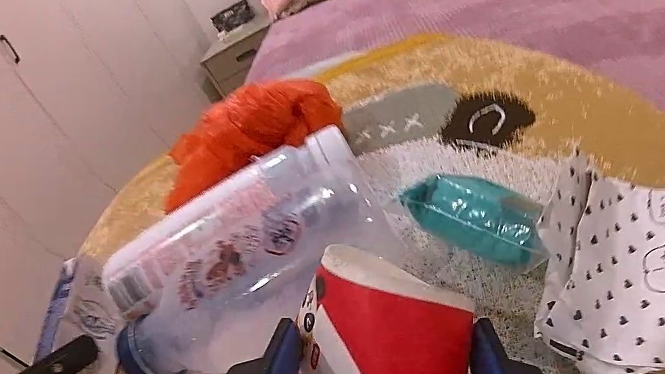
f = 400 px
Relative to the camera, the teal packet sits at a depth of 140 millimetres.
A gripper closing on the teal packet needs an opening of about 28 millimetres.
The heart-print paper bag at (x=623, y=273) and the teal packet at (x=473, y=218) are 63 millimetres apart.
